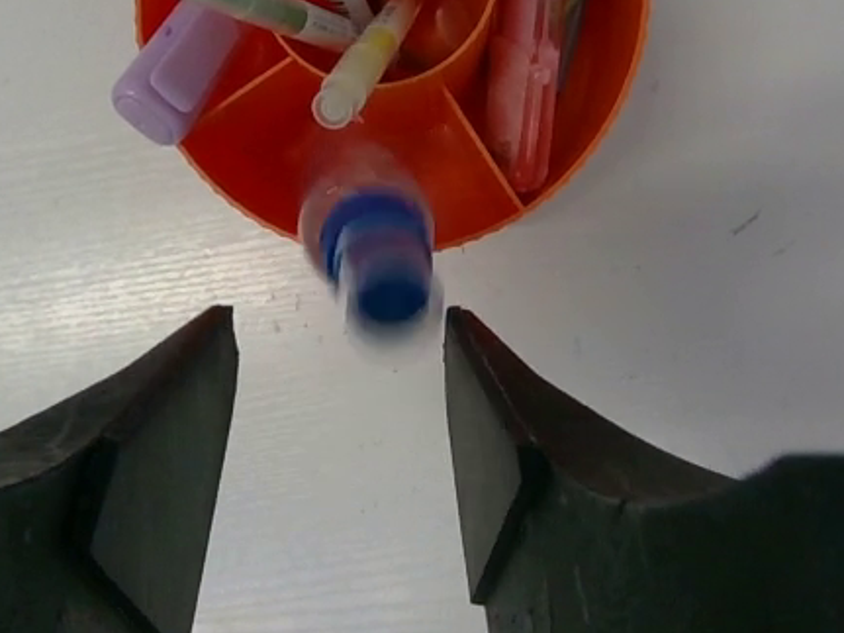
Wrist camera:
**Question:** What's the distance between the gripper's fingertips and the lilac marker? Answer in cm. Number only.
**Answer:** 9.5

